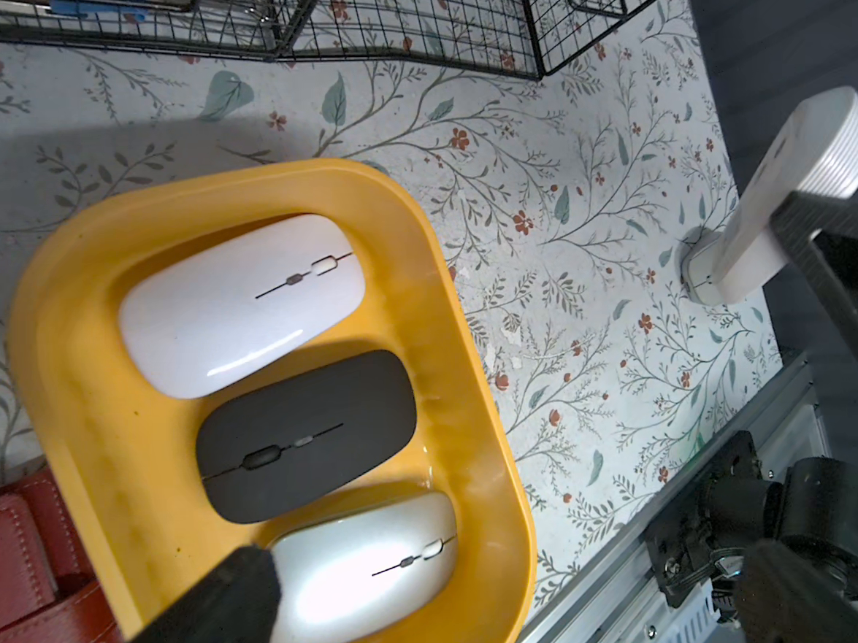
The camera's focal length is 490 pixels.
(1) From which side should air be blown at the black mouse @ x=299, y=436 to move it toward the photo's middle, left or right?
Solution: left
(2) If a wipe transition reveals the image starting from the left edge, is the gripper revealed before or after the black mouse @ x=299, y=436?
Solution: after
